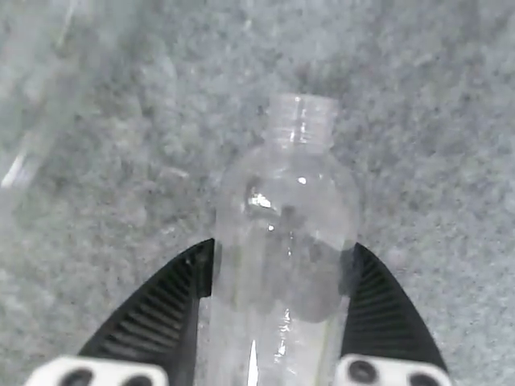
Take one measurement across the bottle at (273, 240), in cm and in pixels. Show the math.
Physical size ≈ 4.8 cm
Edges: (215, 237), (353, 246)
Apparent size = √((353 − 215)² + (246 − 237)²) = 138 px
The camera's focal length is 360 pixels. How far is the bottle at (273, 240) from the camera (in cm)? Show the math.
Depth = focal length × physical size / apparent size = 360 × 4.8 / 138 = 12.5 cm
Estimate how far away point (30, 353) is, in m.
0.141
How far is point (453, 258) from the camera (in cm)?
14.2
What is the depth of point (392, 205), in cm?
13.2
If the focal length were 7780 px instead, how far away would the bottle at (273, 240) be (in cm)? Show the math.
Depth = focal length × physical size / apparent size = 7780 × 4.8 / 138 = 270.6 cm
